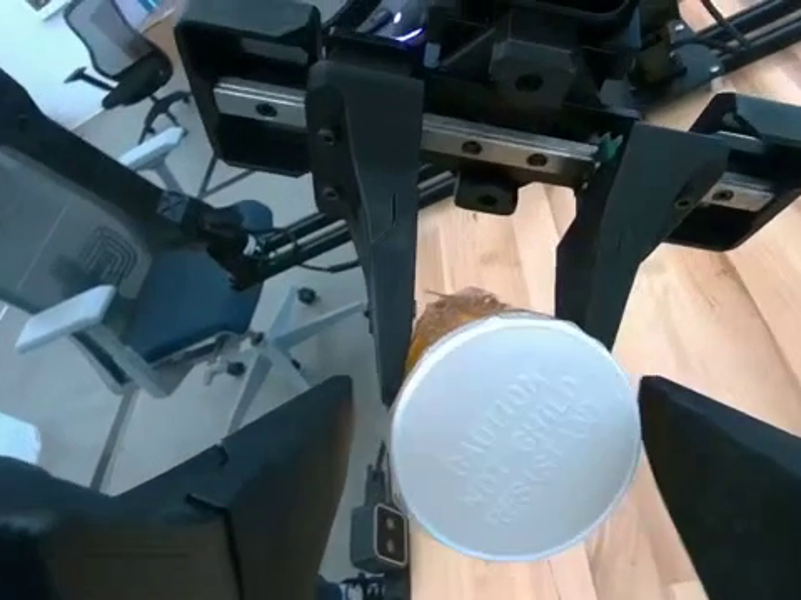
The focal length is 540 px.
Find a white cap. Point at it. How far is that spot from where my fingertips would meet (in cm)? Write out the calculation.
Where the fingertips would meet: pixel (502, 395), depth ≈ 10.9 cm
White cap: pixel (516, 437), depth ≈ 9.7 cm
Ahead = object depth - fingertip depth = 9.7 - 10.9 = -1.2 cm
Right of the fingertips ≈ 0.1 cm
Down from the fingertips ≈ 0.6 cm
Total distance = √(ahead² + right² + down²) = √((-1.2)² + 0.1² + 0.6²) = 1.3 cm
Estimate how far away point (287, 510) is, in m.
0.073
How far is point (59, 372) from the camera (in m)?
2.719
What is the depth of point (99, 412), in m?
2.338
